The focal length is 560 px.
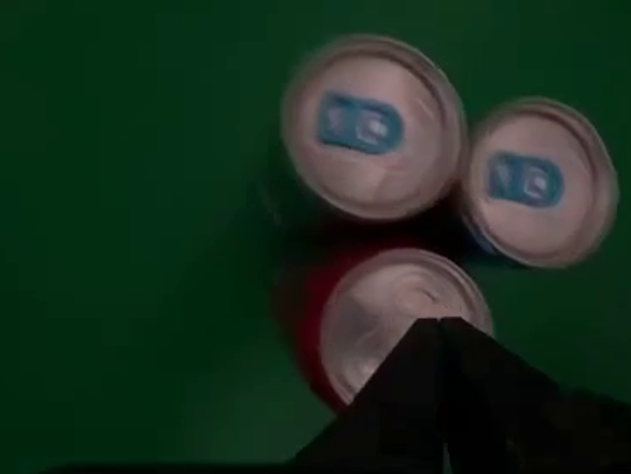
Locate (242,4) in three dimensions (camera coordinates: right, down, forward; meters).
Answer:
(-0.036, -0.119, 0.294)

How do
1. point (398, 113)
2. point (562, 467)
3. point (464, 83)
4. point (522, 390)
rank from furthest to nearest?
point (464, 83) → point (398, 113) → point (522, 390) → point (562, 467)

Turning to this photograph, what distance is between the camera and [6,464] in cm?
27.2

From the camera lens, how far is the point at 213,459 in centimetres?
28.5

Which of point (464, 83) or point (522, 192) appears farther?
point (464, 83)

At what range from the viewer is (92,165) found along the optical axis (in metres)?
0.281

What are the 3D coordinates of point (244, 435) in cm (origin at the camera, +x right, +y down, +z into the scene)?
(-3.5, 10.0, 28.7)

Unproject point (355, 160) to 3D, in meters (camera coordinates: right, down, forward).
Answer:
(0.012, -0.021, 0.156)

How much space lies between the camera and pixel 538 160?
16.4cm

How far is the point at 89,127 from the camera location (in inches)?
11.09

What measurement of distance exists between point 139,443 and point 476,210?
0.208 meters

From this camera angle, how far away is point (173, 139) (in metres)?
0.287

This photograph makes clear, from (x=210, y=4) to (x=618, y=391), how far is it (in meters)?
0.318

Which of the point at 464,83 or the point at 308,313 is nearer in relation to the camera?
the point at 308,313

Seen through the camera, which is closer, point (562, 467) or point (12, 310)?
point (562, 467)

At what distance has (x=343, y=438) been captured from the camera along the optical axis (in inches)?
2.42

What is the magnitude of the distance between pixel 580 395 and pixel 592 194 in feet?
0.638

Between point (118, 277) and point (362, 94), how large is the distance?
0.567 ft

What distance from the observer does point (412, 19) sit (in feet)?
1.006

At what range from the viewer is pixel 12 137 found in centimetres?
27.7

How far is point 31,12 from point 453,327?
0.881 feet

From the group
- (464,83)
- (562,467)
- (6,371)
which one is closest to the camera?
(562,467)

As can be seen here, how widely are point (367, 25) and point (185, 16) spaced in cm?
9.3
